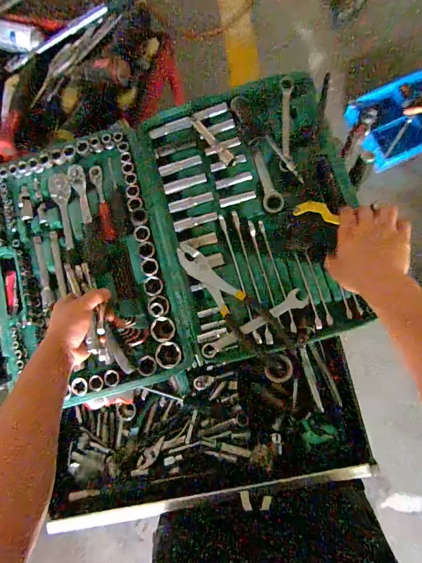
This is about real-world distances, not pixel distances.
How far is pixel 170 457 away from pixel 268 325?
1.227 ft

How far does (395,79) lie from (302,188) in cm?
119.2

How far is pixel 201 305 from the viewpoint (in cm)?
51.1

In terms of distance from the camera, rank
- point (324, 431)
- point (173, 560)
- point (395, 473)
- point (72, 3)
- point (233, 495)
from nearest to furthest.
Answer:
point (173, 560), point (233, 495), point (324, 431), point (72, 3), point (395, 473)

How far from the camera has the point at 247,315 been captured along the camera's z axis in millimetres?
505

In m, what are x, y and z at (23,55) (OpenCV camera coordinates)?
(-0.446, -0.536, 0.744)

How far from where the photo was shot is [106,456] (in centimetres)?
66.3

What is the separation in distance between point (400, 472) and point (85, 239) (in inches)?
54.34

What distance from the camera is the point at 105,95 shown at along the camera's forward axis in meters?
0.68

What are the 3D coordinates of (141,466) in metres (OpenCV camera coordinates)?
(-0.145, 0.386, 0.653)

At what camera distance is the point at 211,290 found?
514 mm

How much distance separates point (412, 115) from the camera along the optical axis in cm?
130.6

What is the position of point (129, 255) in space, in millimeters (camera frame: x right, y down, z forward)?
(-137, -43, 526)

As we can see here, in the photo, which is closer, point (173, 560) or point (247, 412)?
point (173, 560)

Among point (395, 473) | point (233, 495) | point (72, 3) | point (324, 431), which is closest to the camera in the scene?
point (233, 495)

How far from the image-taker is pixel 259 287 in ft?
1.68

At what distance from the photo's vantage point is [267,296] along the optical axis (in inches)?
20.04

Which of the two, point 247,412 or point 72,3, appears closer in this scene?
point 247,412

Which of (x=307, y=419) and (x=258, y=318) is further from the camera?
(x=307, y=419)

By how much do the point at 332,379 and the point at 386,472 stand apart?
93.0 centimetres

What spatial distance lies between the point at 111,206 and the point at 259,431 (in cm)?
51.9

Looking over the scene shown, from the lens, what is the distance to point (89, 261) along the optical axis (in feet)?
1.75

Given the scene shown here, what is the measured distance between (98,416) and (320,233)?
588mm
